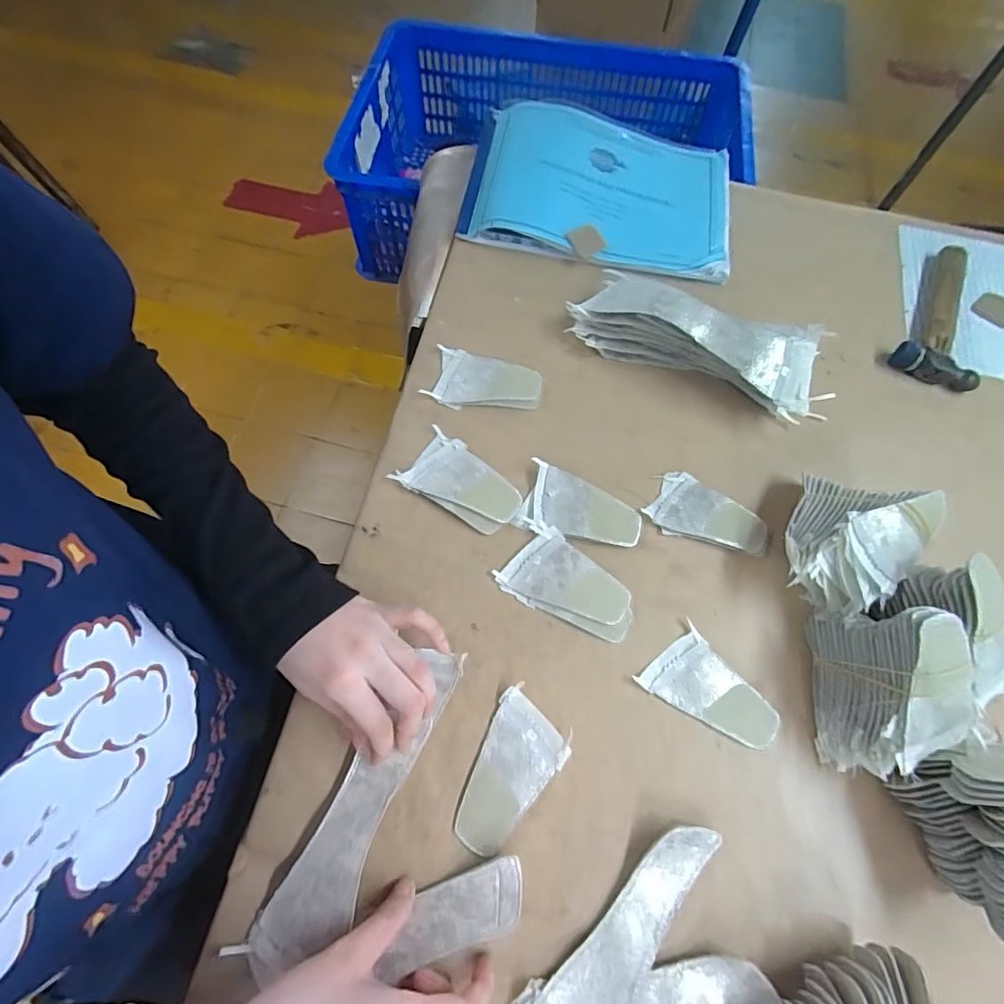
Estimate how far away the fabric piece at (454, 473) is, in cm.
42.9
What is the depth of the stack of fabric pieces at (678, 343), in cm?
46.9
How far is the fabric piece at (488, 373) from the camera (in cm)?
47.4
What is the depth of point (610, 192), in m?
0.544
